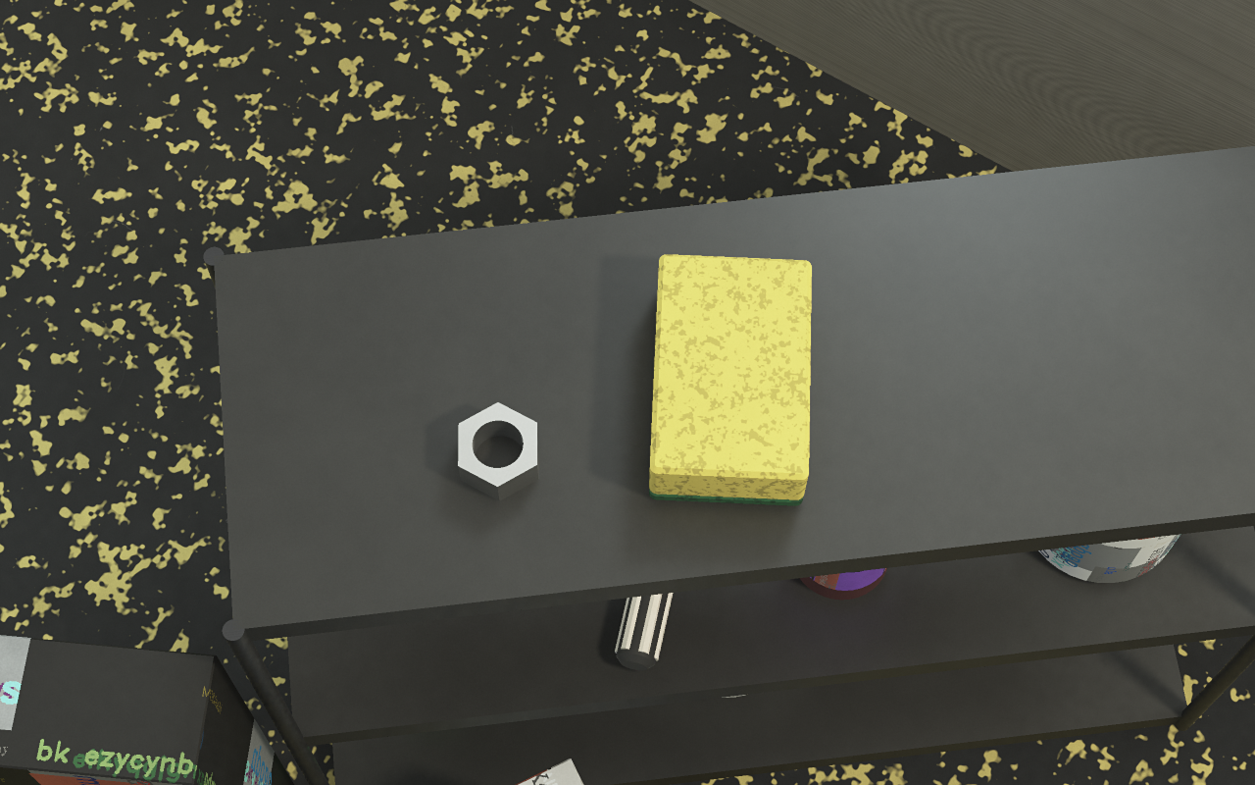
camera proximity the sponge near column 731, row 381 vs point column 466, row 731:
sponge near column 731, row 381
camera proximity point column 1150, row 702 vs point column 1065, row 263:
point column 1065, row 263
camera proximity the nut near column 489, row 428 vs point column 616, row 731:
nut near column 489, row 428
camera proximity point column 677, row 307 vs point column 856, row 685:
point column 677, row 307
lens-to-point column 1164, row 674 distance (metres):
1.2
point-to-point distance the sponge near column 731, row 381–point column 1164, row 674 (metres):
0.5
